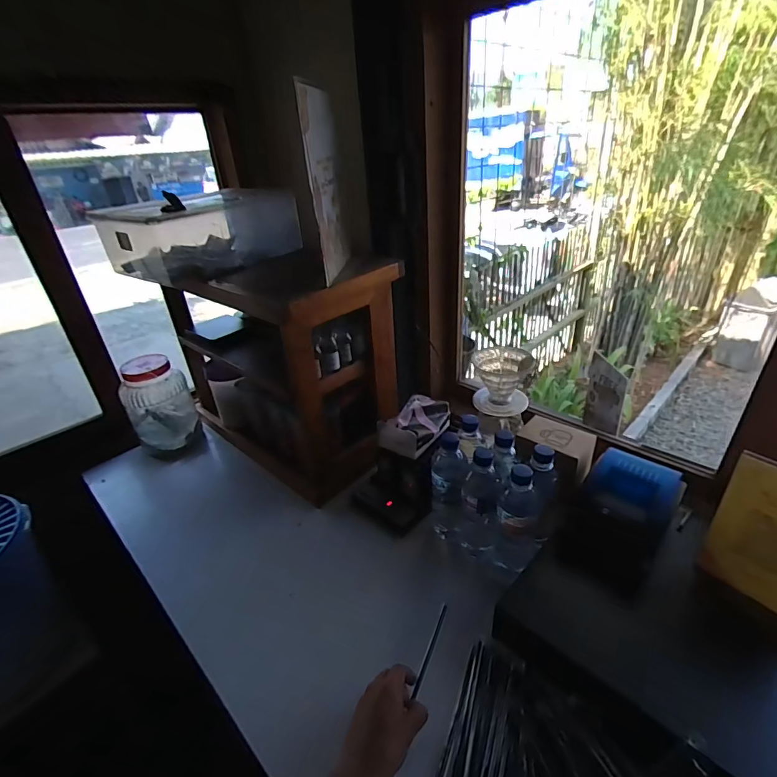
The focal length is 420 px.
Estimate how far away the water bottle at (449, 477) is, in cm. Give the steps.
Opposite edges: (456, 434), (436, 532)
Physical size ≈ 18.2 cm
Apparent size = √((456 - 436)² + (532 - 434)²) = 100 px
Distance = focal length · physical size / apparent size = 420 · 18.2 / 100 = 76.4 cm
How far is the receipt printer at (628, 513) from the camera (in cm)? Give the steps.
Opposite edges: (644, 459), (593, 576)
Physical size ≈ 20.0 cm
Apparent size = √((644 - 593)² + (576 - 459)²) = 128 px
Distance = focal length · physical size / apparent size = 420 · 20.0 / 128 = 65.6 cm
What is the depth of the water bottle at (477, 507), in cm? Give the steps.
Opposite edges: (489, 448), (471, 554)
Physical size ≈ 18.3 cm
Apparent size = √((489 - 471)² + (554 - 448)²) = 108 px
Distance = focal length · physical size / apparent size = 420 · 18.3 / 108 = 71.2 cm
